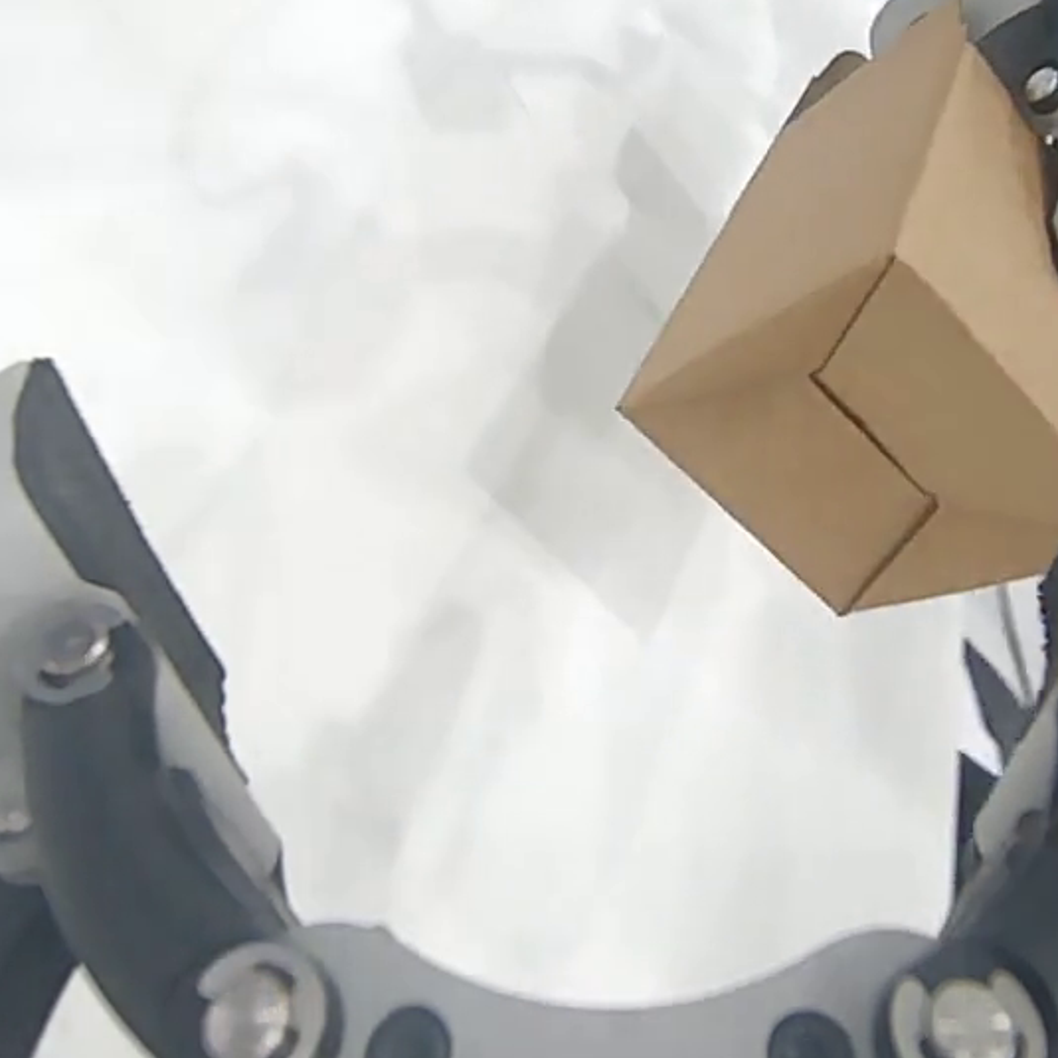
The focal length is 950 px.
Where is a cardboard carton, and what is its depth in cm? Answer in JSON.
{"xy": [879, 370], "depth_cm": 17.2}
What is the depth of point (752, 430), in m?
0.196
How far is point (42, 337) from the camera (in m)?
0.202
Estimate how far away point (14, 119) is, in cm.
21.2
